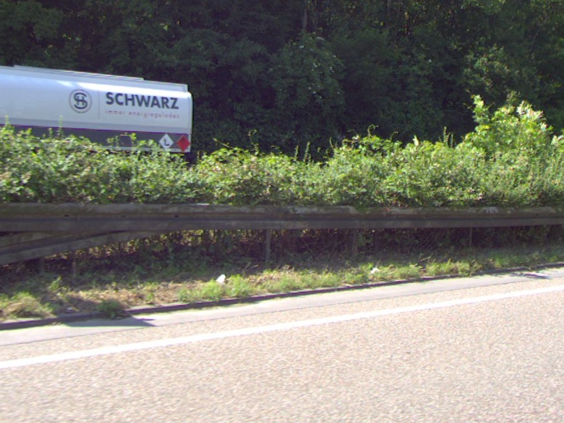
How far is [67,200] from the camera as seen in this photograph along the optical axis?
22.5ft

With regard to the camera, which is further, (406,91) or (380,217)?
(406,91)

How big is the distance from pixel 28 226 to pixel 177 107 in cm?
911

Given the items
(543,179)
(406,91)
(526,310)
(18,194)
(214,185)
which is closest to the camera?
(18,194)

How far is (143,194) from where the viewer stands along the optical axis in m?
7.32

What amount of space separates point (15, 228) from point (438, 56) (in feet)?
102

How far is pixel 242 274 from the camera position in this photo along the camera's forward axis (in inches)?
294

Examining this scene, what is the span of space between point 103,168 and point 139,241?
37.0 inches

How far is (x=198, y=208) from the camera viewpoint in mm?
7728

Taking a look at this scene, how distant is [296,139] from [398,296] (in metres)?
21.3

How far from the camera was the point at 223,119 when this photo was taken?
1586 cm

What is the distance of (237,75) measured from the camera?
88.1 feet

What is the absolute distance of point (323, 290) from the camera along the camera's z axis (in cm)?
746

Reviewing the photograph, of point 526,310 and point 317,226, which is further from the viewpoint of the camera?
point 317,226

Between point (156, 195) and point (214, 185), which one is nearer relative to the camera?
point (156, 195)

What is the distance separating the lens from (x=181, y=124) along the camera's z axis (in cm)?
1545

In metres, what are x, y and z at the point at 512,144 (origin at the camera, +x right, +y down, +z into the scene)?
(4.04, -1.15, 11.73)

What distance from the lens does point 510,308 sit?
6905mm

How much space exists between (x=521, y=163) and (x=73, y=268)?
7.77 m

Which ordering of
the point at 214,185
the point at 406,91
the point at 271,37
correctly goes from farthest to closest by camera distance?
the point at 406,91 > the point at 271,37 > the point at 214,185

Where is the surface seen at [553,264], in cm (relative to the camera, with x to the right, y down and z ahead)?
(403, 74, 1011)

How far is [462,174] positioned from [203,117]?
7.58 meters

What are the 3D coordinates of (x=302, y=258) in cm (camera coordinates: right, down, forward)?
(24, 58, 844)
